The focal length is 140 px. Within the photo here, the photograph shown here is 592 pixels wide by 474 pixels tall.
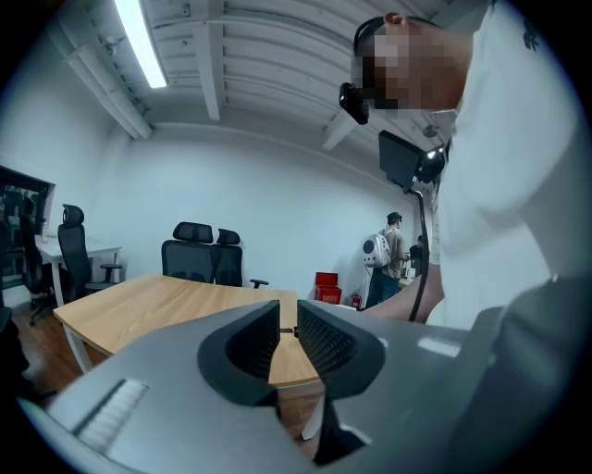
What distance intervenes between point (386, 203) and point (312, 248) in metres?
1.314

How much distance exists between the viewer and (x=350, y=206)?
1.622 meters

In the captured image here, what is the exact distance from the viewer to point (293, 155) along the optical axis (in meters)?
1.434

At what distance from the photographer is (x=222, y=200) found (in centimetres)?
127.2

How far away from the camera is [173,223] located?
115.2 centimetres

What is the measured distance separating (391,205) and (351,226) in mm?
860

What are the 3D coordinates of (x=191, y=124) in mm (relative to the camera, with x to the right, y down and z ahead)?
(-1128, -1224, 1090)

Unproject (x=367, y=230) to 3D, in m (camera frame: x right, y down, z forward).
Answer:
(0.950, -0.070, 1.696)

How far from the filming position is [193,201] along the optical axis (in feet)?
3.934

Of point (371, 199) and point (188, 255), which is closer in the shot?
point (188, 255)

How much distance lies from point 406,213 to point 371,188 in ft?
2.867

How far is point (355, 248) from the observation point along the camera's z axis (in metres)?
1.658

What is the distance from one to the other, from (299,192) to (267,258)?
0.776 m

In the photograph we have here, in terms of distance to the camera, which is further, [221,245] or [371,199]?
[371,199]

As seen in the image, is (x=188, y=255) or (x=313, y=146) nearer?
(x=188, y=255)

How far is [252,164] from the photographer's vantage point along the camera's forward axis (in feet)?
4.356

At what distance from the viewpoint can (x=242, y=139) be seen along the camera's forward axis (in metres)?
1.287

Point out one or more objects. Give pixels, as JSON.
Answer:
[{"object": "person", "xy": [389, 252]}]
